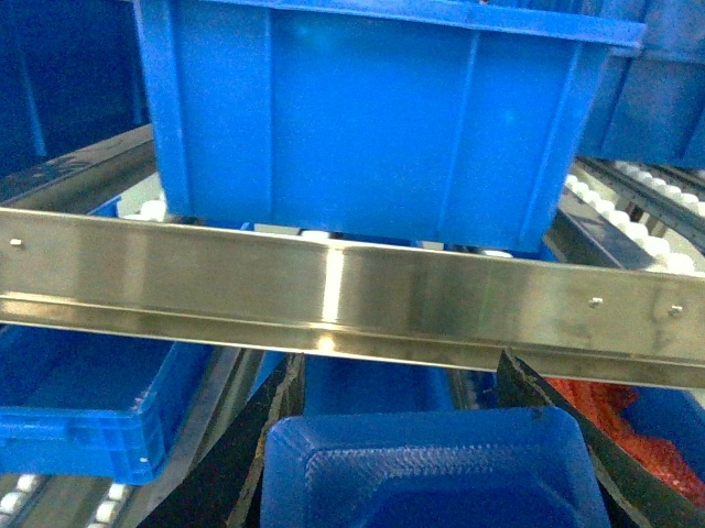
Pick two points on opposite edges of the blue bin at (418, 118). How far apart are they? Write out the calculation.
Real size ≈ 29.4 cm
Endpoints: (148, 93), (579, 134)
Size in pixels = √((579 - 148)² + (134 - 93)²) = 433 px
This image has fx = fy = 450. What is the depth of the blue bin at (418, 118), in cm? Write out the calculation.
Distance = focal length × real size / size in pixels = 450 × 29.4 / 433 = 30.6 cm
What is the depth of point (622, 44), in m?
0.270
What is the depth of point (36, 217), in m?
0.288
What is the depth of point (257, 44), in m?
0.282
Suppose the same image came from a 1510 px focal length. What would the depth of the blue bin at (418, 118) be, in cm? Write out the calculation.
Distance = focal length × real size / size in pixels = 1510 × 29.4 / 433 = 102.5 cm
